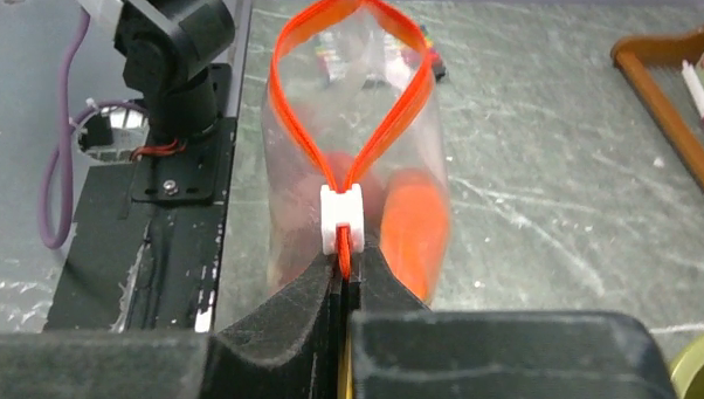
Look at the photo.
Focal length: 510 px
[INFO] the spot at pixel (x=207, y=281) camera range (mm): 402
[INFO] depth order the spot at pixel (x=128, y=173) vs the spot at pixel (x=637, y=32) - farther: spot at pixel (x=637, y=32)
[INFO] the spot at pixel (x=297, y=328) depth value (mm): 79
